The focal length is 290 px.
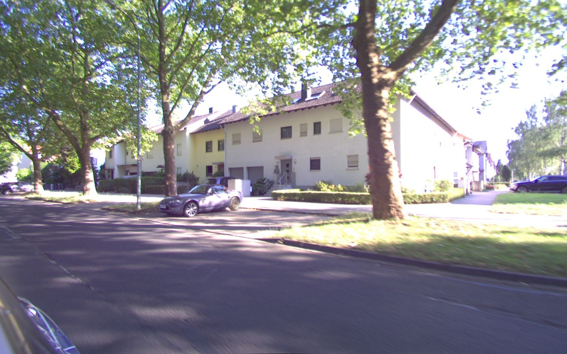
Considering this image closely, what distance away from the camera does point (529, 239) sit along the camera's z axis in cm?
588

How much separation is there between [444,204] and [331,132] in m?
9.62

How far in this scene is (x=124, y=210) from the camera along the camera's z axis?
13.8m

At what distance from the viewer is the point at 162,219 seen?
38.3 ft

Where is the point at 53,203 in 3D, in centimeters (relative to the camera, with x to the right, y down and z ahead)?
(-1621, 189, 2117)

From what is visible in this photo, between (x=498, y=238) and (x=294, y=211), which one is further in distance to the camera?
(x=294, y=211)

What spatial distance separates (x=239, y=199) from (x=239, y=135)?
1538 centimetres

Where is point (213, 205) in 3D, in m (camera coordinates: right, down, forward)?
(-2.81, 1.21, 12.56)

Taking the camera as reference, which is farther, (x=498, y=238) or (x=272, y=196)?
(x=272, y=196)

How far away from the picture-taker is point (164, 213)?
38.7 ft

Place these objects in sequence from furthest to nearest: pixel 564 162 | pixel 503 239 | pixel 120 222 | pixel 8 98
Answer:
pixel 564 162 → pixel 8 98 → pixel 120 222 → pixel 503 239

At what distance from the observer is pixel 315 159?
22930 millimetres

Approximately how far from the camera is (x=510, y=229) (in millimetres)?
7234

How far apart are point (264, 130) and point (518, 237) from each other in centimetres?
2148

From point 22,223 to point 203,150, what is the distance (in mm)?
23300

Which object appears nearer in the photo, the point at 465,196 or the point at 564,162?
the point at 465,196

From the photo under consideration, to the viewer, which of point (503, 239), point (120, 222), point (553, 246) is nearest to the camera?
point (553, 246)

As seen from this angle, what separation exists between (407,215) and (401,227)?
74 centimetres

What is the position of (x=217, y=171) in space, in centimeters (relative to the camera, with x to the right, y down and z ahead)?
(-673, -51, 3239)

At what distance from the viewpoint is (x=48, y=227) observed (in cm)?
1000

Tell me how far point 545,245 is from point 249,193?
18.6 meters

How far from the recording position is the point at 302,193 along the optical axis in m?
20.9

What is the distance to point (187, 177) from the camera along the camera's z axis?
2984 cm
